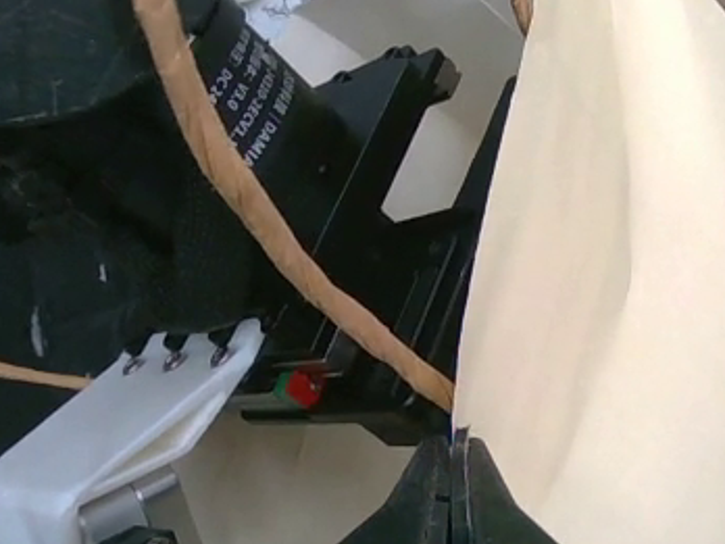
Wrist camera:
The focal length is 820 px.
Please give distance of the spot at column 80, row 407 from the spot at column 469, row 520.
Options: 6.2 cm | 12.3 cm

12.3 cm

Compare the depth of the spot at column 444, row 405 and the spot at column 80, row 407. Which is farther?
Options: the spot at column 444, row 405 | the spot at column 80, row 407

the spot at column 80, row 407

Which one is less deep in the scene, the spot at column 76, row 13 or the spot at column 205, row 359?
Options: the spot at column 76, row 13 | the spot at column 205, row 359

the spot at column 76, row 13

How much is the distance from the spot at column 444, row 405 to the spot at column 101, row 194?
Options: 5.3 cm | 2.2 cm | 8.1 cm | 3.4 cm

8.1 cm

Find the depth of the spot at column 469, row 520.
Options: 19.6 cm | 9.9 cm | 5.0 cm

9.9 cm

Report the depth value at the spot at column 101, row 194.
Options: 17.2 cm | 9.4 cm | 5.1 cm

17.2 cm

